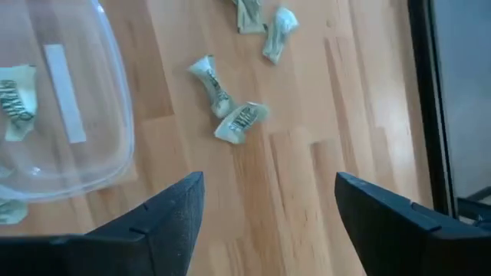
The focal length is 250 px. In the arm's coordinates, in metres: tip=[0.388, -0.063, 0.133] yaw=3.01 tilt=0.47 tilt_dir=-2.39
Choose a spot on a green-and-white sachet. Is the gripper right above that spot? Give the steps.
Green-and-white sachet: at (15, 100)
Going straight down, the gripper lands at: (214, 157)
Offset right in the picture ≈ -0.153 m
Offset up in the picture ≈ 0.047 m
Picture right, in the arm's axes = (cos(yaw), sin(yaw)) = (cos(3.01), sin(3.01)) = (-0.991, 0.131)
Picture up, in the arm's axes = (-sin(yaw), cos(yaw)) = (-0.131, -0.991)
Move = offset right * picture right + offset up * picture up = -0.153 * (-0.991, 0.131) + 0.047 * (-0.131, -0.991) = (0.145, -0.067) m
New position = tip + move = (0.388, -0.063) + (0.145, -0.067) = (0.533, -0.130) m
Distance to move = sqrt(0.145^2 + (-0.067)^2) = 0.160 m
Lined up (within 0.02 m)? 0.160 >= 0.02, so no
